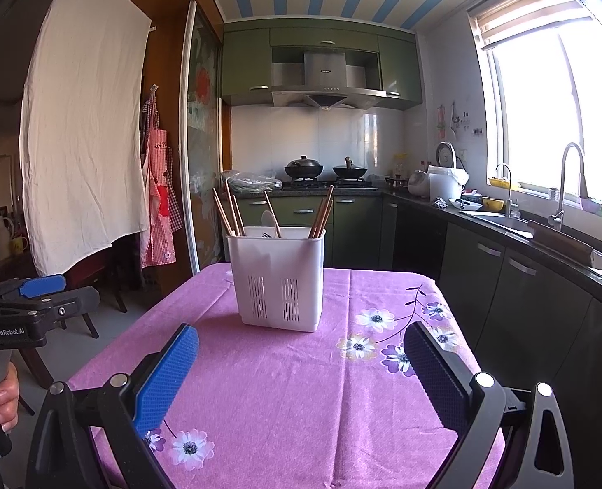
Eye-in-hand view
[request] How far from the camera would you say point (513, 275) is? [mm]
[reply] It's about 624 mm away.
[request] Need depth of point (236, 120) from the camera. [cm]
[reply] It's 216 cm away.
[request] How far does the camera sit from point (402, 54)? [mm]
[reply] 1673 mm, roughly.
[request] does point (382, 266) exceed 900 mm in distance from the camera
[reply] Yes.
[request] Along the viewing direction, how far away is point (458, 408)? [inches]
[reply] Point (458, 408) sits about 2 in away.
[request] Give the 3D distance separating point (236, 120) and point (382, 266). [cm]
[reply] Close to 186 cm.
